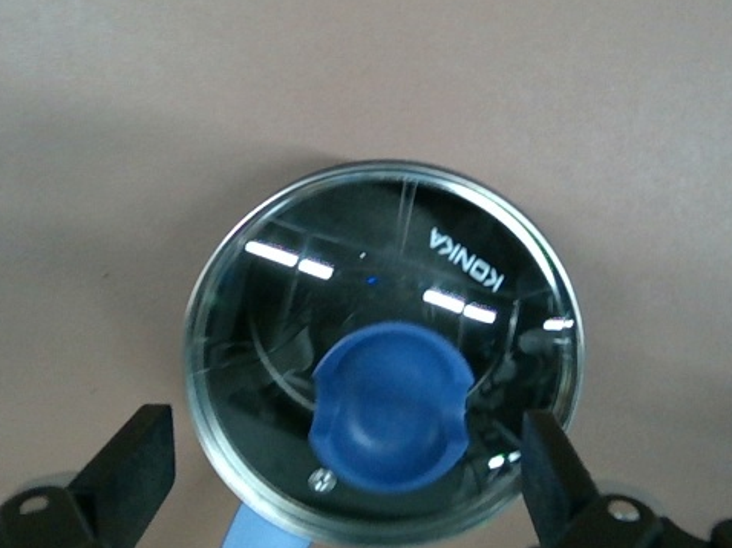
the lid near x=403, y=247 camera depth = 26.7 centimetres
width of the lid near x=403, y=247 = 16.8 centimetres
